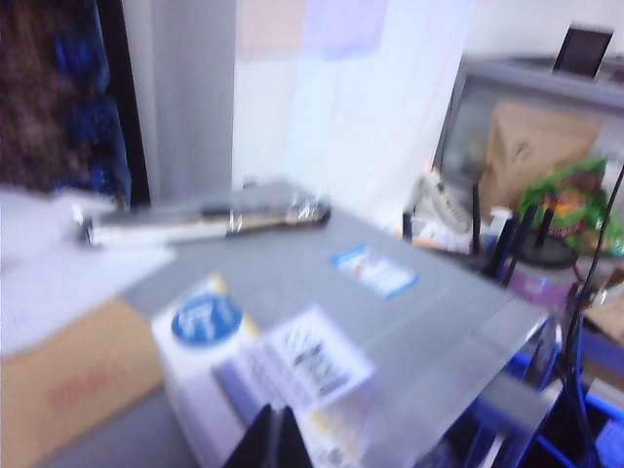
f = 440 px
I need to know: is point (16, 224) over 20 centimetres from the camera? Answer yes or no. Yes.
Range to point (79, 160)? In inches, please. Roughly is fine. Around 19 inches.
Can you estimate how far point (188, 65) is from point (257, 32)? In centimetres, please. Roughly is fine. Around 12 centimetres.
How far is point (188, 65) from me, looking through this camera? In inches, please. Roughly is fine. Around 24 inches.
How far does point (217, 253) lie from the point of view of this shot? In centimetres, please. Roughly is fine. Around 36 centimetres.
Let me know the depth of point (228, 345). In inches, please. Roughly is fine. Around 4 inches.
